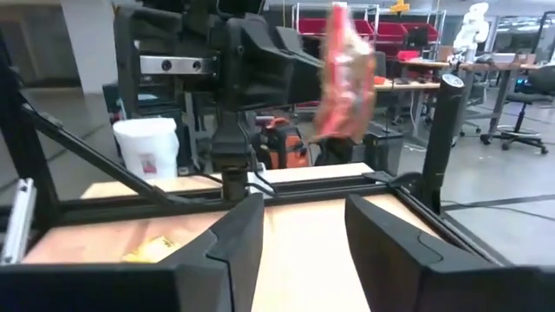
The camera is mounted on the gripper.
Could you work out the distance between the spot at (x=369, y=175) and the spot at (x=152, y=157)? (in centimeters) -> approx 187.3 cm
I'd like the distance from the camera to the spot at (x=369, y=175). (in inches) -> 27.8 in, roughly.
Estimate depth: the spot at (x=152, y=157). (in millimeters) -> Its depth is about 2145 mm.
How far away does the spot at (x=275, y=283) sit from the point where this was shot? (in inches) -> Somewhere near 16.4 in.
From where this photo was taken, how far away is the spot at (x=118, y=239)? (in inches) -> Depth: 20.1 in.
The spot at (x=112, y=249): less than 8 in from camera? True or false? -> False
